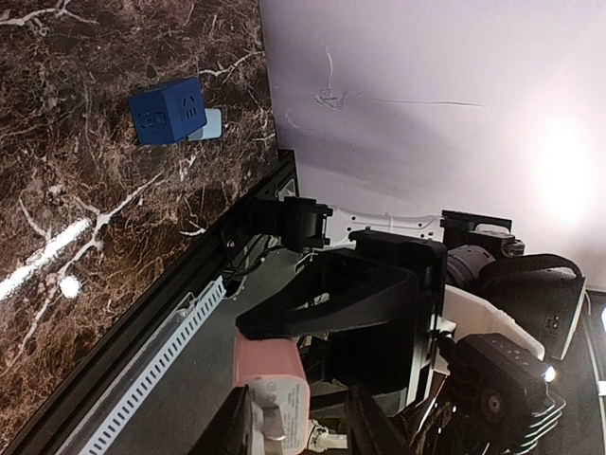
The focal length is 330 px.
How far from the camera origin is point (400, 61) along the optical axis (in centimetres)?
52.6

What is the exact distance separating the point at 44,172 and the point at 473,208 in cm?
72.8

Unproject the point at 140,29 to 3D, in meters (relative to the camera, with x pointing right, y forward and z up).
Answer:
(-0.175, 0.293, 0.226)

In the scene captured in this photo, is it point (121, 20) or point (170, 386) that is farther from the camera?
point (170, 386)

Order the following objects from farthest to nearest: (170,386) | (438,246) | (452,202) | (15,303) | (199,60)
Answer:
(452,202)
(170,386)
(199,60)
(15,303)
(438,246)

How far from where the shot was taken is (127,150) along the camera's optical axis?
0.32 meters

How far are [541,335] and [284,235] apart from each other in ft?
1.36

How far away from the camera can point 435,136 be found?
0.58 m

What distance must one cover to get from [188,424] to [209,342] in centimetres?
15.4

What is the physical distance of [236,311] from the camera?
58.5cm

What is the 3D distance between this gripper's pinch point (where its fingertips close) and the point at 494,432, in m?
0.08

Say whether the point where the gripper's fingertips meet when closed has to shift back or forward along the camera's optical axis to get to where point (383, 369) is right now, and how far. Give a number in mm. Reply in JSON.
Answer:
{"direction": "forward", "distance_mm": 70}

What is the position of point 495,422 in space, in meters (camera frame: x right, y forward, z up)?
(0.079, 0.094, -0.076)

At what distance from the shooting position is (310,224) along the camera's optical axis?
0.50 metres

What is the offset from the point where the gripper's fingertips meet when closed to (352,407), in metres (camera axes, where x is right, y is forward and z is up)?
(0.014, -0.008, 0.002)

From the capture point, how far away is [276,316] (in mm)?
133

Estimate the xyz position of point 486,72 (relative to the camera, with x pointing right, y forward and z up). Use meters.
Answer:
(0.345, 0.470, 0.281)

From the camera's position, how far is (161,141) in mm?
319

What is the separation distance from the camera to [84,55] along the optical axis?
24.0 cm

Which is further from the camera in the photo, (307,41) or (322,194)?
(322,194)

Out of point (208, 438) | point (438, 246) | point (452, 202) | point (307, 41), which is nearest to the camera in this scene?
point (208, 438)

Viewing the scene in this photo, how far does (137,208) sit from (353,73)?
1.524 feet

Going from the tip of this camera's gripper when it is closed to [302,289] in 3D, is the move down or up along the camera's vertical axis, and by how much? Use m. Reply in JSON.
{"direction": "up", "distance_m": 0.024}

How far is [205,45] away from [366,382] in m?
0.45

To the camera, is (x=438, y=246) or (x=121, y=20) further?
(x=121, y=20)

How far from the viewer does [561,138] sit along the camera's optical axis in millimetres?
461

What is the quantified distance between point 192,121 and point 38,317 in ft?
0.85
